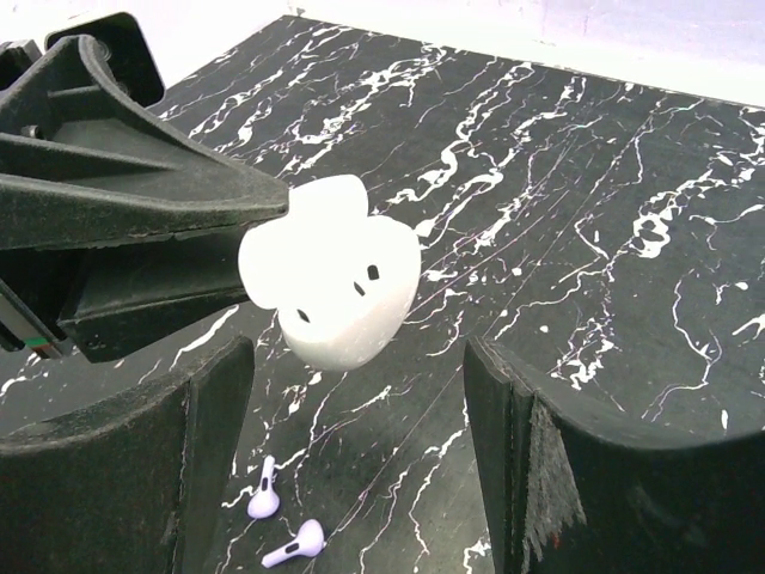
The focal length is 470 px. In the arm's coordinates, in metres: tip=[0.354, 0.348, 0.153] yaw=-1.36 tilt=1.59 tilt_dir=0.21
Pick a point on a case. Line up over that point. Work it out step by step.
Case: pixel (331, 288)
Where the gripper would land: (357, 344)
Error right in the image ~ -0.001 m
Error up in the image ~ -0.003 m
Image right, in the arm's axes = (cos(yaw), sin(yaw)) = (cos(-1.36), sin(-1.36)) = (0.209, -0.978)
Image up, in the arm's axes = (-sin(yaw), cos(yaw)) = (0.978, 0.209)
Move = error right * image right + error up * image up = -0.001 * (0.209, -0.978) + (-0.003) * (0.978, 0.209) = (-0.003, 0.000) m
Target = tip + move = (0.354, 0.348) + (-0.003, 0.000) = (0.351, 0.348) m
Distance to move = sqrt((-0.003)**2 + 0.000**2) = 0.003 m
Lined up before moving (within 0.02 m)? 0.003 < 0.02, so yes
